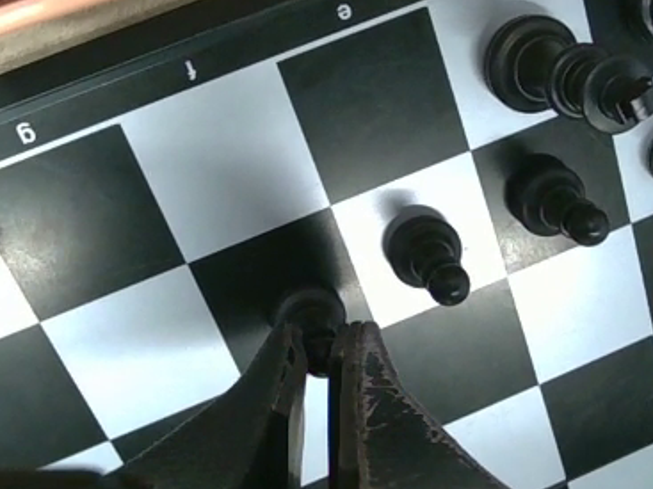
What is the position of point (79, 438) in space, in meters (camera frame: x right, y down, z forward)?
(-0.052, 0.041, 0.168)

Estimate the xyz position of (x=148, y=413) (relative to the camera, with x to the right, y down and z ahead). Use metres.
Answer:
(-0.038, 0.036, 0.169)

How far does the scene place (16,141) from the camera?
14.3 centimetres

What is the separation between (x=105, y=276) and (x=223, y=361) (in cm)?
3.1

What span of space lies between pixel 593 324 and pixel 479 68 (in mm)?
70

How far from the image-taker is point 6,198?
147 mm

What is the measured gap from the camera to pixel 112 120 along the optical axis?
144mm

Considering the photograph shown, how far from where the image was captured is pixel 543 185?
15.8 cm

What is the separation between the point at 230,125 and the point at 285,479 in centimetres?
8.1

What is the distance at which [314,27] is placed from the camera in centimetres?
14.4

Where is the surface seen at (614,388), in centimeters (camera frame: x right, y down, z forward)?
(7.2, 3.6, 18.8)

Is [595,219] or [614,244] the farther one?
[614,244]

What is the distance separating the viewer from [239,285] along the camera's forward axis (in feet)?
0.528

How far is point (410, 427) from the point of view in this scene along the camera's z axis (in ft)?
0.303

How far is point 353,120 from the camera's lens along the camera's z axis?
0.152 metres

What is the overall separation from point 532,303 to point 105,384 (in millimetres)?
96

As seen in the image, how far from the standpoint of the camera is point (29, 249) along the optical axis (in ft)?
0.496

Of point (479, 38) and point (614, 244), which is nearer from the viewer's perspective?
point (479, 38)

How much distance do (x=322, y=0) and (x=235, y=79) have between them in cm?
2.2

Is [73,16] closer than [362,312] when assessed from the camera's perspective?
Yes

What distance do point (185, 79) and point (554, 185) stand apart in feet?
0.255
